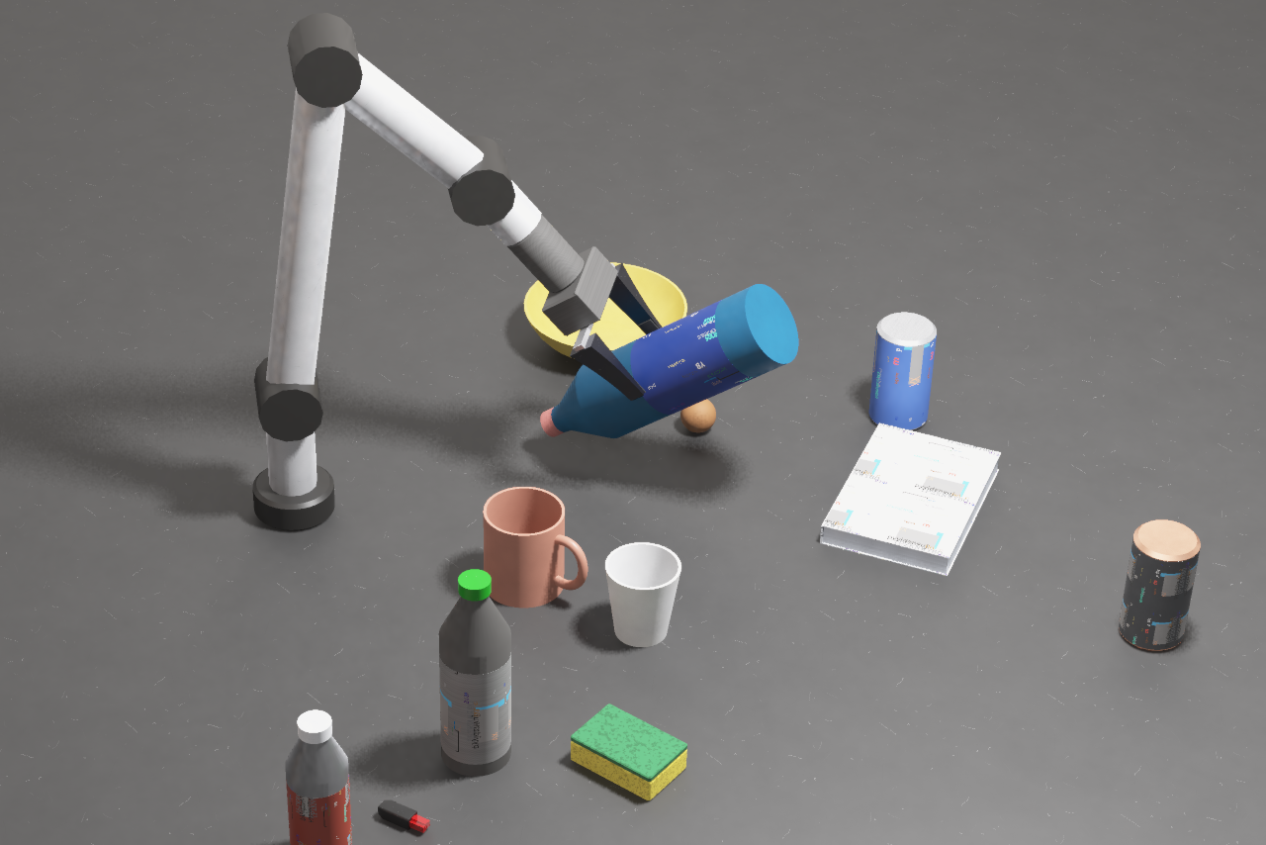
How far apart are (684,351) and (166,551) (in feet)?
1.90

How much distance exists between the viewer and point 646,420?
285.5 centimetres

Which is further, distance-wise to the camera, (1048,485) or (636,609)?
(1048,485)

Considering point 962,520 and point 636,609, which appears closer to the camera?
point 636,609

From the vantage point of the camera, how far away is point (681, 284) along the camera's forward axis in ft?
10.70

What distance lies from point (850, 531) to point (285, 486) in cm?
59.4

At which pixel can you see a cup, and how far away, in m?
(642,592), 2.648 m

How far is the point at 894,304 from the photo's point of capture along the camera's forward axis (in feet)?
10.63

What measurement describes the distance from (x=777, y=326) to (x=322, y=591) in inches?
21.26

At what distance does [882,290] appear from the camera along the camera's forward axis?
3264 millimetres

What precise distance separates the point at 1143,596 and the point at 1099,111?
114.2 cm

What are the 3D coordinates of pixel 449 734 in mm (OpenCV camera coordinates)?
(-172, 292, 2524)

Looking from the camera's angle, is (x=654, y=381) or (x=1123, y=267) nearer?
(x=654, y=381)

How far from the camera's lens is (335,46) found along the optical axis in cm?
253.4

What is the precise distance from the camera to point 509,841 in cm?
247.2

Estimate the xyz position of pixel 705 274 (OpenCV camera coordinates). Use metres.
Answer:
(0.088, -0.180, 3.282)

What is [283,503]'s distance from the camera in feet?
9.27

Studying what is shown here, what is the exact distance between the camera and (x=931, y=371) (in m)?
2.99
